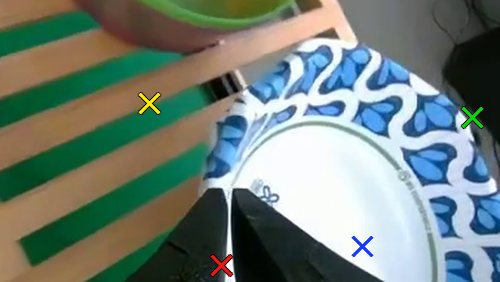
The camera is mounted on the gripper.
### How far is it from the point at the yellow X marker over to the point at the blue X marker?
roughly 0.113 m

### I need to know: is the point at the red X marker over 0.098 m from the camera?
no

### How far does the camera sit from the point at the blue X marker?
0.189 m.

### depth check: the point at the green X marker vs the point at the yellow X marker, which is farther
The farther one is the point at the green X marker.

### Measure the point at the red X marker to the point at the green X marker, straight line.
Approximately 2.649 m.

